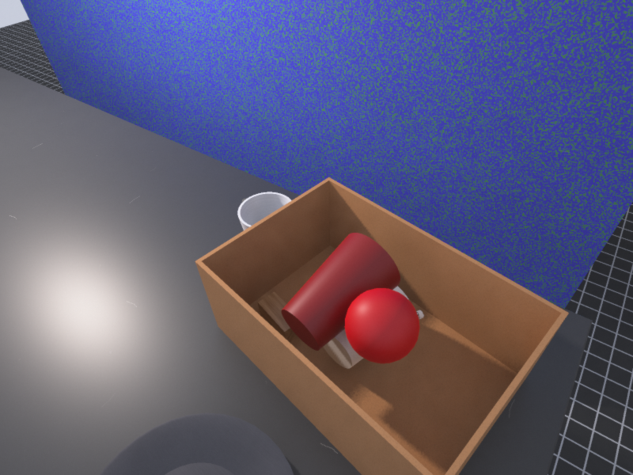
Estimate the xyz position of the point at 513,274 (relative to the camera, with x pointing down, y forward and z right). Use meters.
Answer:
(0.081, 0.914, 0.430)

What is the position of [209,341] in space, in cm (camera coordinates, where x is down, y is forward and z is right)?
(12.6, 50.4, -12.9)

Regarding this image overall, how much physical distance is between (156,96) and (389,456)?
1316 millimetres

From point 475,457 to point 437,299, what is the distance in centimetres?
16.5

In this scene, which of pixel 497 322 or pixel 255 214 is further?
pixel 255 214

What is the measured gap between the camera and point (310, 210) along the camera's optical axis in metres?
0.530

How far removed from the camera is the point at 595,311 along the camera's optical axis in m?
1.354

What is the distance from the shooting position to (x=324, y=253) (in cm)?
59.7

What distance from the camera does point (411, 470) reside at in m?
0.298

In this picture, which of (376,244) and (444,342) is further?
(444,342)

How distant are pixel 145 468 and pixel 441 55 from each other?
73.3cm

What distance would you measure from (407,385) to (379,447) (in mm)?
141

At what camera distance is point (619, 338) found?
4.203ft

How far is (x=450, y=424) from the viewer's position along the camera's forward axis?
421 millimetres

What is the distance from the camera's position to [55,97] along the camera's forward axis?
1.000 m

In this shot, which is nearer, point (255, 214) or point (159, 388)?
point (159, 388)

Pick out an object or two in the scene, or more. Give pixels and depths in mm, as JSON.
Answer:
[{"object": "cup", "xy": [339, 289], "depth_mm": 395}, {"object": "block", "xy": [274, 316], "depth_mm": 491}, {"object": "ball", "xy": [382, 325], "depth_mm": 345}]

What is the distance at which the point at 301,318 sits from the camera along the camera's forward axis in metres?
0.384
